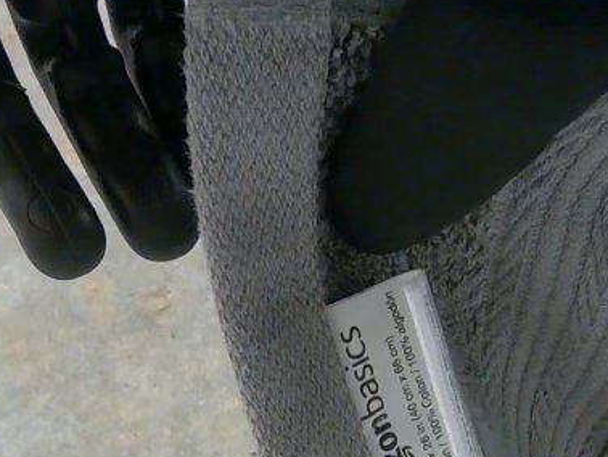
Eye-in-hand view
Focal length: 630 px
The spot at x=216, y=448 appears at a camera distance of 23.5 in.
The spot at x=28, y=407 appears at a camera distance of 22.6 in.
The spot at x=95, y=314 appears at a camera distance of 23.7 in.
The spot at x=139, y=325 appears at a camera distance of 23.9 in.
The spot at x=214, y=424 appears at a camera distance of 23.7 in.
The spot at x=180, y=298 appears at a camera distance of 24.4 in.
